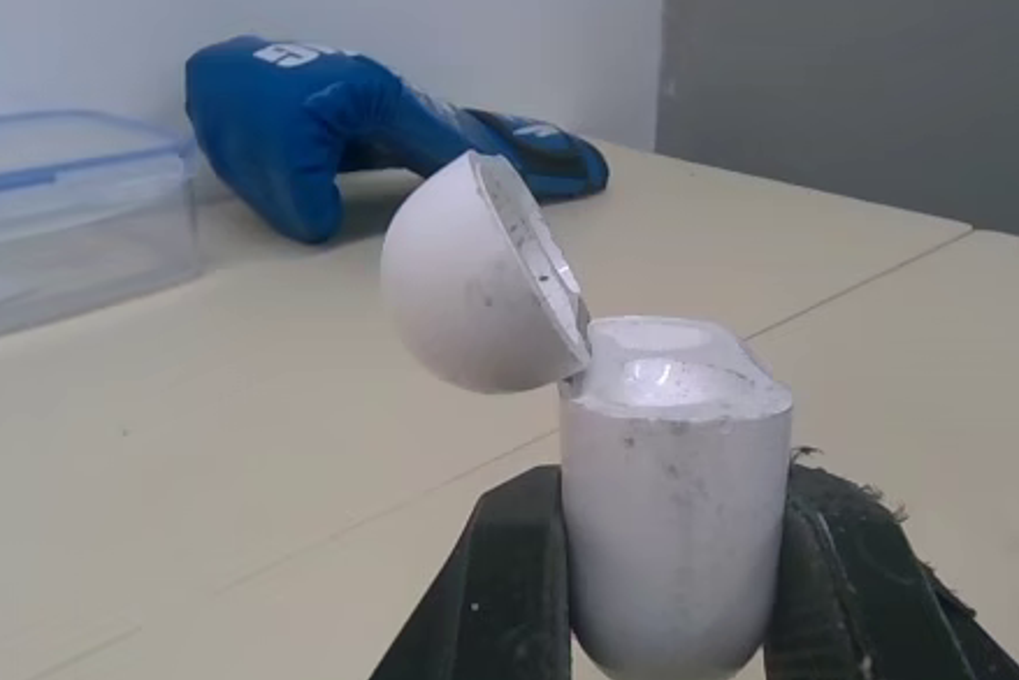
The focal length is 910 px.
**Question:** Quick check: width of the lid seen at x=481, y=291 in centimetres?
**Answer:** 1.5

